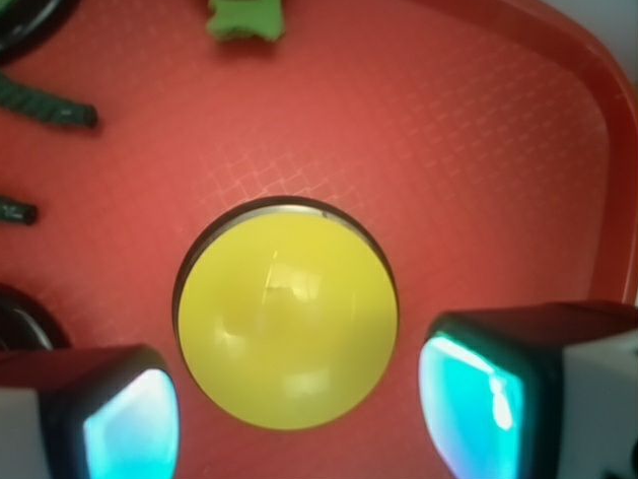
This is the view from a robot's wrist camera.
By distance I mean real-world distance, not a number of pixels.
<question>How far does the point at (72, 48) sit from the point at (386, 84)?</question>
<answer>Best guess: 5.5 inches.</answer>
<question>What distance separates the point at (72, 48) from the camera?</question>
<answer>It's about 5.2 inches away.</answer>
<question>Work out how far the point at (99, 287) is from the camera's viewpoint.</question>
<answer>I'd say 5.1 inches.</answer>
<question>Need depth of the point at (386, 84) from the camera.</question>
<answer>Its depth is about 5.8 inches.</answer>
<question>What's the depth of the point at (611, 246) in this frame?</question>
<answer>Roughly 6.2 inches from the viewpoint.</answer>
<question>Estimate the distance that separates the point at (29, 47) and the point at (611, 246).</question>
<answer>Straight line: 11.3 inches.</answer>
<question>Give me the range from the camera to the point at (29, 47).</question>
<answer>Roughly 5.1 inches from the viewpoint.</answer>
